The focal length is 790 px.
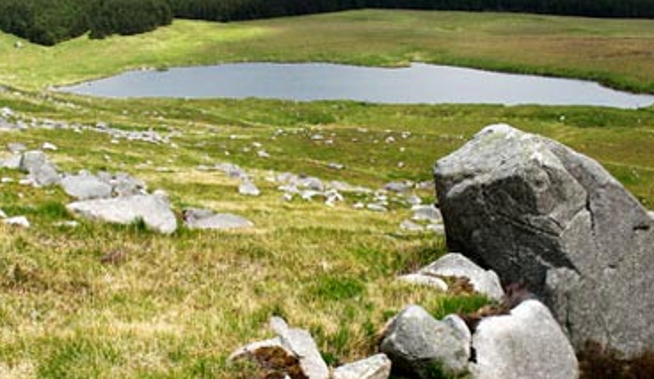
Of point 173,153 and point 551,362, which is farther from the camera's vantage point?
point 173,153

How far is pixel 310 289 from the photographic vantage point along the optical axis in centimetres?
1724

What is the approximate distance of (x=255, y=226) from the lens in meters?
28.7

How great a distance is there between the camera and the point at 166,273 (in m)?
18.1

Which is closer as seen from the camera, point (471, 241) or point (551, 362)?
point (551, 362)

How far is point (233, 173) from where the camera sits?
4639 centimetres

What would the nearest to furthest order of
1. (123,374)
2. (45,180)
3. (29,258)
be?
(123,374) < (29,258) < (45,180)

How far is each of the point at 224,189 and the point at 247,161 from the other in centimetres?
1374

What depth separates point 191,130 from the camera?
67.3 metres

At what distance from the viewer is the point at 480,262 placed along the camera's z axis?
19.1m

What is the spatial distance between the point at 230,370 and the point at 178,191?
25987mm

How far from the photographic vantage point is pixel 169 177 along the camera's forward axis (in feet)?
134

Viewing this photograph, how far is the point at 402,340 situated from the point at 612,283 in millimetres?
6743

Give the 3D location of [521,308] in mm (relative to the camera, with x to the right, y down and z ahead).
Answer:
(3791, 2312, 15495)

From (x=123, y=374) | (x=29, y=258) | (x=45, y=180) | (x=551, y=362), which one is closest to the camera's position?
(x=123, y=374)

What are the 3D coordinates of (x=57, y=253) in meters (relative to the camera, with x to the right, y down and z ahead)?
(-6.35, 1.50, 18.59)

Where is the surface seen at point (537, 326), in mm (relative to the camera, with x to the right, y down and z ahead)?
(4032, 2612, 15248)

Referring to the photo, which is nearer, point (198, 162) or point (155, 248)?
point (155, 248)

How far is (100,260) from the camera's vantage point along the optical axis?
61.2ft

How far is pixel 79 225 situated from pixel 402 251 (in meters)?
8.84

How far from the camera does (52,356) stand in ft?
41.7

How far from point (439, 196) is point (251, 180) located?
1022 inches

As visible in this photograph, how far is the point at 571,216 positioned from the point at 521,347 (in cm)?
444
